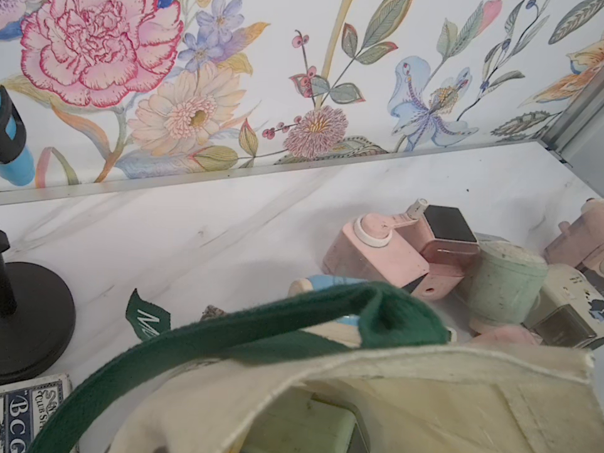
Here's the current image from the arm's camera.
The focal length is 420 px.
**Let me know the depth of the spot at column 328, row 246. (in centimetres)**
Close to 50.8 cm.

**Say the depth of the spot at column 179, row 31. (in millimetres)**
About 401 mm from the camera.

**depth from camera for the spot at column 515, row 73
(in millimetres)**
696 mm from the camera.

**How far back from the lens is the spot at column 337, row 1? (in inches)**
Close to 18.5 in.

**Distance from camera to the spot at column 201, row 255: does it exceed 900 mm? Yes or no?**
no

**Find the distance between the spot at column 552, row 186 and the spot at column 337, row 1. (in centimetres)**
Close to 43.4 cm.

